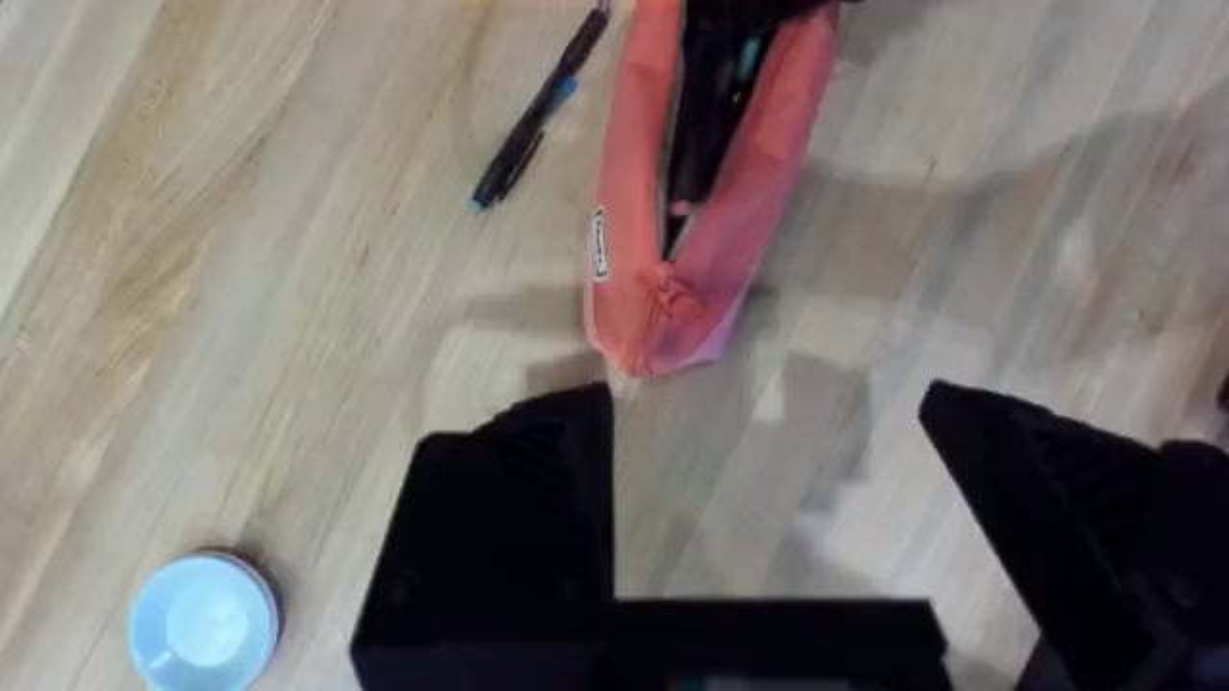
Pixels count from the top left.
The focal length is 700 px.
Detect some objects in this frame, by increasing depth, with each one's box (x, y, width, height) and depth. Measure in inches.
- pink pencil case: [584, 0, 253, 376]; 12.4 in
- light blue cup: [129, 551, 151, 140]; 15.2 in
- black pen: [470, 4, 139, 207]; 15.4 in

